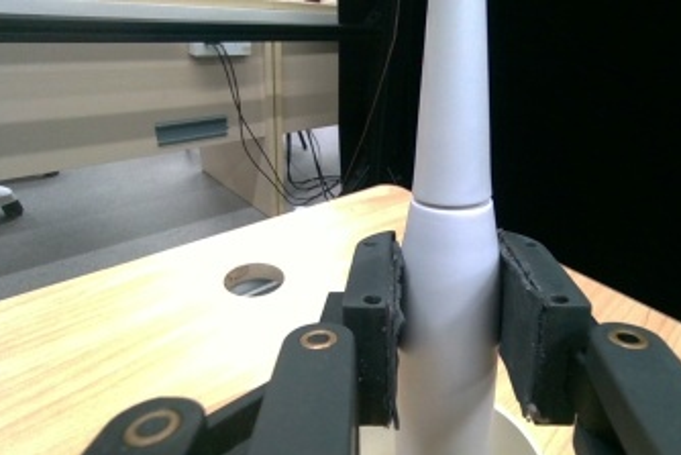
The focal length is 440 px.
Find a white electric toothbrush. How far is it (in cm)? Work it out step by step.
Position in the image: (451, 241)
Opposite edges: (404, 243), (496, 246)
Apparent size = √((496 - 404)² + (246 - 243)²) = 92 px
True size ≈ 2.0 cm
Distance from the camera = focal length · true size / apparent size = 440 · 2.0 / 92 = 9.6 cm
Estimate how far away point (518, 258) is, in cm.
9.3
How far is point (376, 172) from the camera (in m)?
1.351
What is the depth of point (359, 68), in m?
1.275
